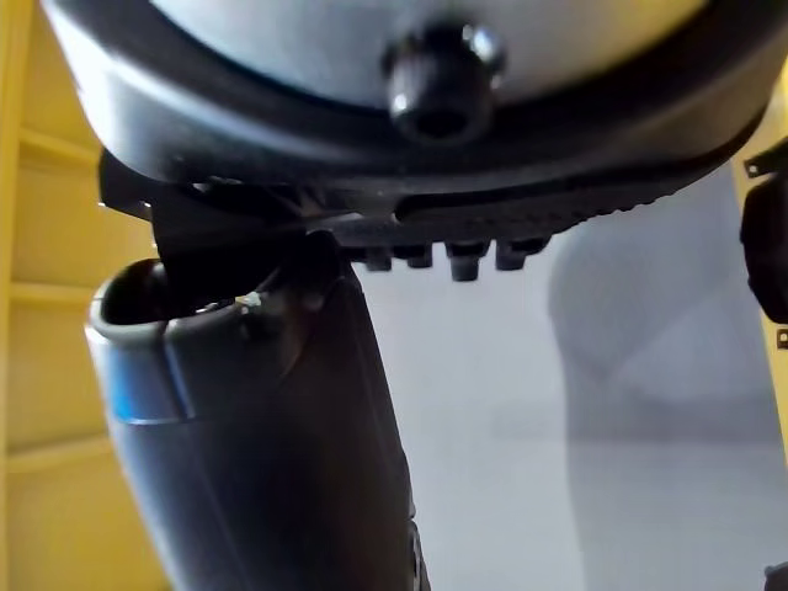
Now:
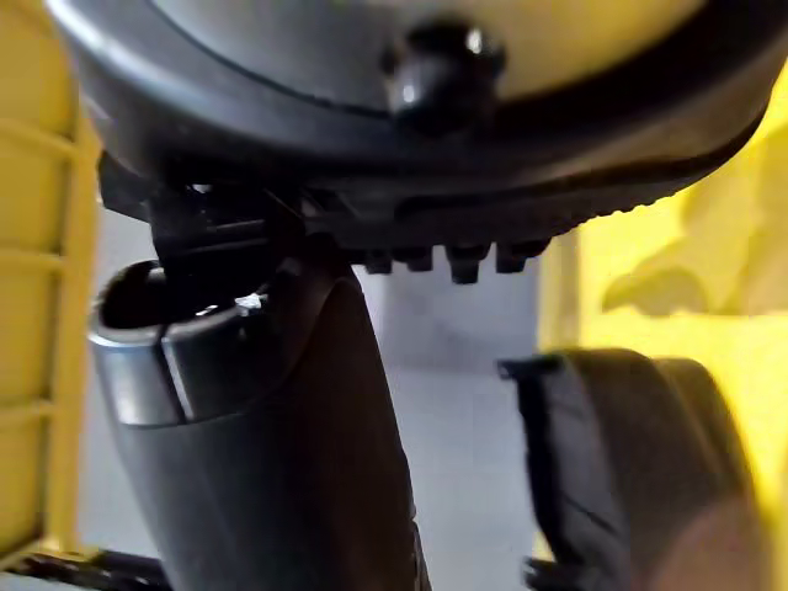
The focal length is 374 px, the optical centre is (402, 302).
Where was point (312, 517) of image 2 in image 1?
on the gripper
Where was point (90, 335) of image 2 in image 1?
on the gripper
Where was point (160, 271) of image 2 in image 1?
on the gripper
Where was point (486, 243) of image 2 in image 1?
on the gripper
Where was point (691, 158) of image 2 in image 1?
on the gripper
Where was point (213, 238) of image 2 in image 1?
on the gripper
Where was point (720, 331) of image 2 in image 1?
out of view
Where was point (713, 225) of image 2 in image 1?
out of view
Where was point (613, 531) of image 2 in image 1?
out of view
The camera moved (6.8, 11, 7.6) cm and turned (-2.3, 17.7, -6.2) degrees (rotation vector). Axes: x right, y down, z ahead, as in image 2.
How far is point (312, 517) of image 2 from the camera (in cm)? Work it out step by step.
In image 1: it moves with the camera, so can't triangulate
Depth by eye ~ 6.1 cm
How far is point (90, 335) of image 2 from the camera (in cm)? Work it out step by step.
In image 1: it moves with the camera, so can't triangulate
Depth by eye ~ 5.4 cm
